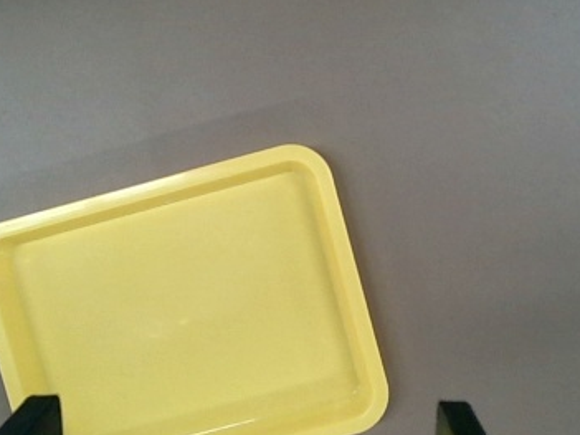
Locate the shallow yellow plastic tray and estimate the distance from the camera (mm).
(x=179, y=321), 605 mm
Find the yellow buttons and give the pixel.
I'd need a view that shows the yellow buttons, and this one doesn't.
